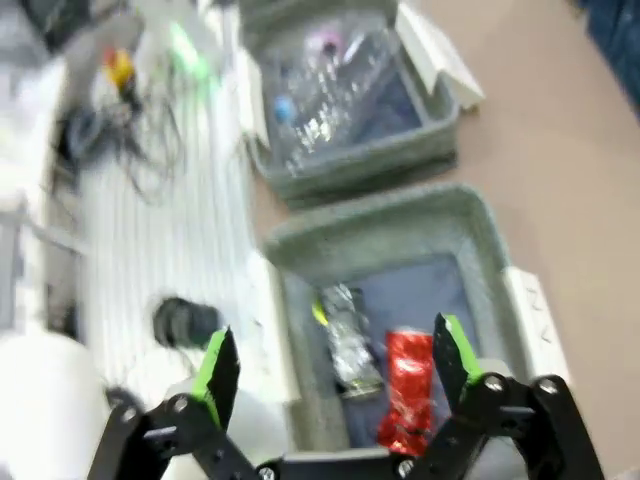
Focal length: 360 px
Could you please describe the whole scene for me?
A black gripper with bright green strips on its fingers is above a grey bin holding a shiny red item and a silvery one. Another grey bin behind it contains clear plastic items, and both sit beside a pale, ridged surface with cables on it. The picture is blurry, and a plain brownish surface fills the right side.
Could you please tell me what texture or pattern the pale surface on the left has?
Long parallel ridges or lines
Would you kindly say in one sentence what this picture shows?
It shows a robot gripper over one of two grey bins with packaged or shiny items inside, next to a pale work surface.
How far is the point at (347,340) from me, looking through this camera, in cm? Digits only.
37.2
